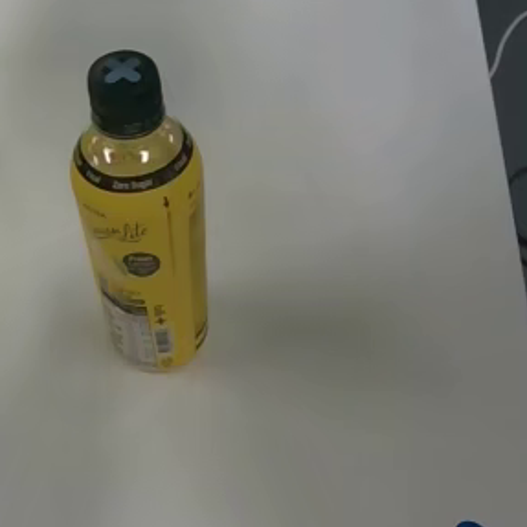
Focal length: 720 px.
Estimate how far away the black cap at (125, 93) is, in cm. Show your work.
Actual span ≈ 3.5 cm
Edge pixels: (119, 52), (132, 135)
Apparent span = √((132 − 119)² + (135 − 52)²) = 84 px
Distance = focal length × actual span / apparent span = 720 × 3.5 / 84 = 30.0 cm
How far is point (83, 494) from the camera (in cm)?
41.7
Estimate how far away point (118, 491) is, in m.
0.418
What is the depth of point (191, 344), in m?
0.441
